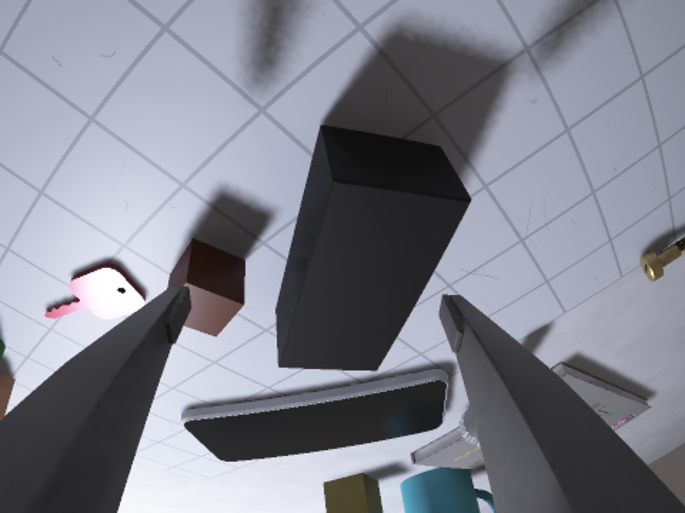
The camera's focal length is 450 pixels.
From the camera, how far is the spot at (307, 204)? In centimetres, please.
14.0 cm
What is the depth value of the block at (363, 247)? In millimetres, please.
128 mm
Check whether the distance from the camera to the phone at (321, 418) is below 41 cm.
Yes
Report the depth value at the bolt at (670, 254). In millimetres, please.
190 mm
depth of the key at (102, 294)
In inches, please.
6.5 in
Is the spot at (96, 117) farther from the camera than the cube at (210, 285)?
No
